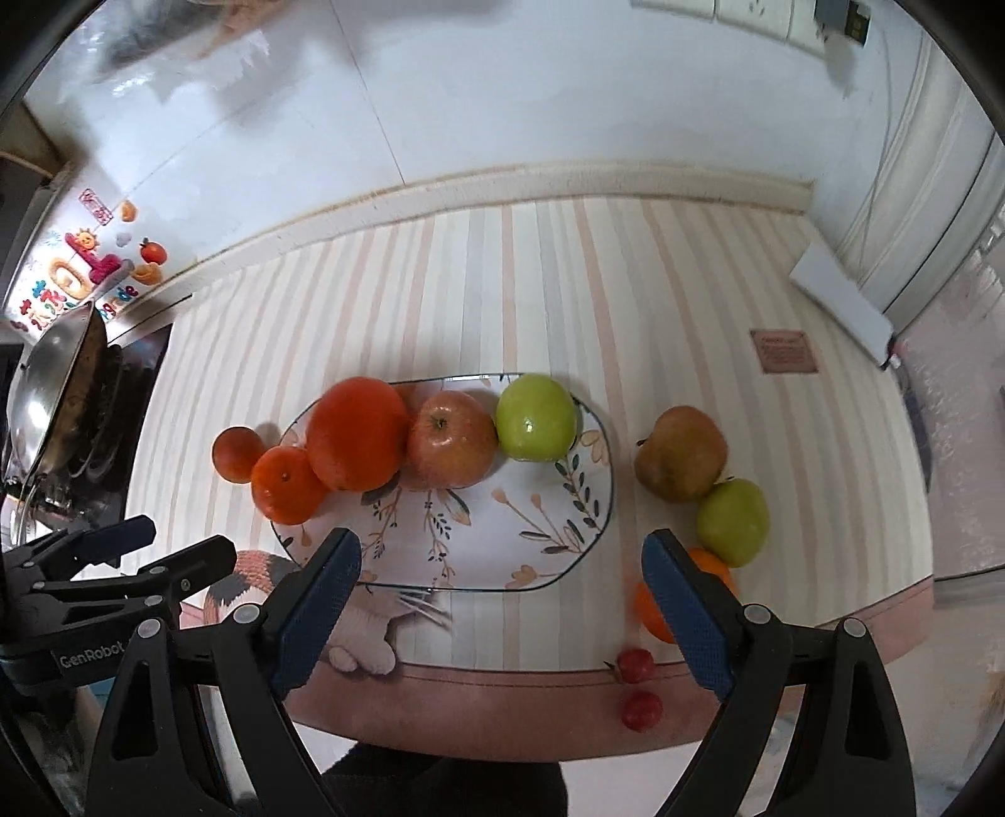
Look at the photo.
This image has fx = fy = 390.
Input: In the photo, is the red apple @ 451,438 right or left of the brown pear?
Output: left
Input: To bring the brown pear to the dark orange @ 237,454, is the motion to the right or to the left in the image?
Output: left
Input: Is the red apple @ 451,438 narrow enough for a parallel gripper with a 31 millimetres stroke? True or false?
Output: False.
